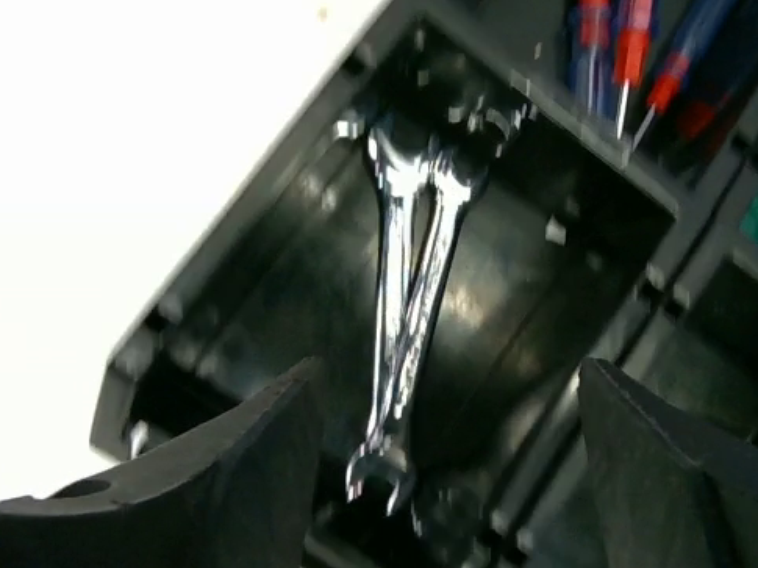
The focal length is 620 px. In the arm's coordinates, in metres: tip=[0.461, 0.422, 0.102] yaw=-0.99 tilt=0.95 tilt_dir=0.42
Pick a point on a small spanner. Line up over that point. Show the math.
Small spanner: at (457, 179)
Where the gripper would land: (400, 358)
Gap right in the image ≈ 0.022 m
Gap up in the image ≈ 0.073 m
Image right, in the arm's axes = (cos(yaw), sin(yaw)) = (cos(-0.99), sin(-0.99)) = (0.549, -0.836)
Image up, in the arm's axes = (-sin(yaw), cos(yaw)) = (0.836, 0.549)
Move = gap right × image right + gap up × image up = 0.022 × (0.549, -0.836) + 0.073 × (0.836, 0.549) = (0.073, 0.022) m
New position = tip + move = (0.461, 0.422) + (0.073, 0.022) = (0.534, 0.444) m
Length of the move = √(0.073² + 0.022²) = 0.076 m
Lined up already (within 0.02 m)? 0.076 ≥ 0.02, so no
